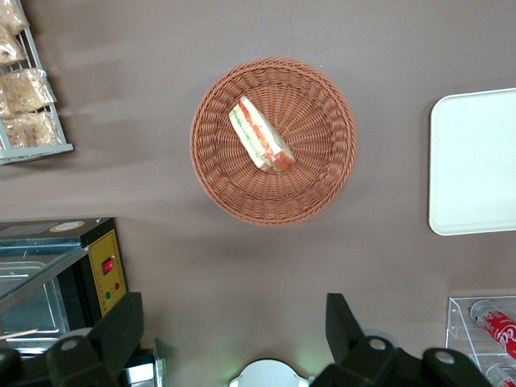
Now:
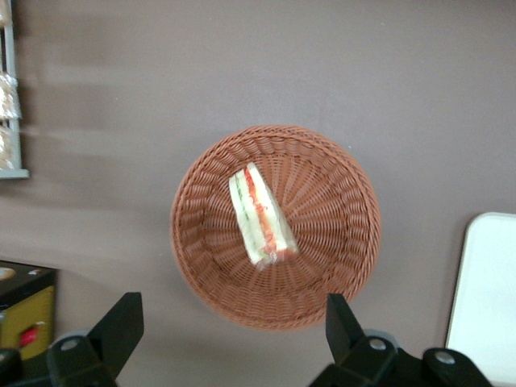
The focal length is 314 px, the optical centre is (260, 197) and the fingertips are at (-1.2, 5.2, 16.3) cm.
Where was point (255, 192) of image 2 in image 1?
[250, 116]
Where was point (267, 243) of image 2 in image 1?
[265, 150]
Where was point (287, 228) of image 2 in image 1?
[282, 142]
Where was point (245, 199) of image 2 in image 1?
[243, 124]
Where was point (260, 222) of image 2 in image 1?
[257, 137]
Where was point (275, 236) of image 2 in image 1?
[270, 144]
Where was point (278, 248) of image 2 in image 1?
[274, 153]
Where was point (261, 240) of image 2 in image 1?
[261, 150]
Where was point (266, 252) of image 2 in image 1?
[266, 157]
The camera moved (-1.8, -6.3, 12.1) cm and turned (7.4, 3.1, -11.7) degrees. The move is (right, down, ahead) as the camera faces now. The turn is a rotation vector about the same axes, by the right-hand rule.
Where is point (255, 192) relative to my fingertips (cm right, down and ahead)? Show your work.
In image 1: (250, 116)
Lens distortion: small
With the camera's turn undone = (250, 116) rotated by (-7.4, -3.1, 11.7) degrees = (246, 156)
Disparity in y = 156 − 192 = -36 px
Pixels from centre = 156 − 197 = -41 px
Depth = (focal length × move down − pixels from centre × move ahead) ÷ disparity = (314 × (-6.3) − (-41) × 12.1) ÷ (-36) = (-1978.2 − (-496.1)) ÷ (-36) = -1482.1 ÷ (-36) = 41.2 cm
Right of the camera = (x − centre x) × depth ÷ focal length = (255 − 260) × 41.2 ÷ 314 = -0.7 cm
Down from the camera = (y − centre y) × depth ÷ focal length = (192 − 197) × 41.2 ÷ 314 = -0.7 cm
From the fingertips = (right, down, depth) − fingertips = (-0.7, -0.7, 41.2) − (-1.2, 5.2, 16.3) = (0.5, -5.9, 24.9) cm
Between the fingers? no
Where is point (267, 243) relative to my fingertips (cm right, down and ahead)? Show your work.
In image 1: (265, 150)
Lens distortion: small
With the camera's turn undone = (265, 150) rotated by (-7.4, -3.1, 11.7) degrees = (253, 191)
Disparity in y = 191 − 243 = -52 px
Pixels from centre = 191 − 197 = -6 px
Depth = (focal length × move down − pixels from centre × move ahead) ÷ disparity = (314 × (-6.3) − (-6) × 12.1) ÷ (-52) = (-1978.2 − (-72.6)) ÷ (-52) = -1905.6 ÷ (-52) = 36.6 cm
Right of the camera = (x − centre x) × depth ÷ focal length = (267 − 260) × 36.6 ÷ 314 = 0.8 cm
Down from the camera = (y − centre y) × depth ÷ focal length = (243 − 197) × 36.6 ÷ 314 = 5.4 cm
From the fingertips = (right, down, depth) − fingertips = (0.8, 5.4, 36.6) − (-1.2, 5.2, 16.3) = (2.0, 0.2, 20.3) cm
Between the fingers? no
